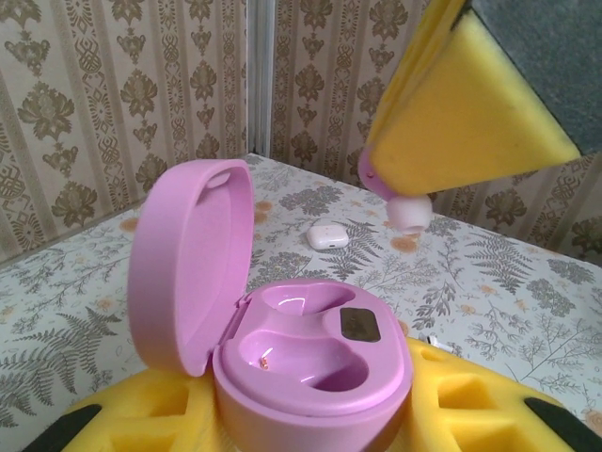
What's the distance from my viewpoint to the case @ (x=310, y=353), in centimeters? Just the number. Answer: 7.6
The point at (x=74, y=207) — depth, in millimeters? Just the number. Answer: 545
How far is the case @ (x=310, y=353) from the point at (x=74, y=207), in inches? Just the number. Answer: 23.1
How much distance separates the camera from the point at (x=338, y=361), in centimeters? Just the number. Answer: 7.4
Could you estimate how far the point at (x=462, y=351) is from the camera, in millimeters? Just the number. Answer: 399
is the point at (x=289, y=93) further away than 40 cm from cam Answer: yes
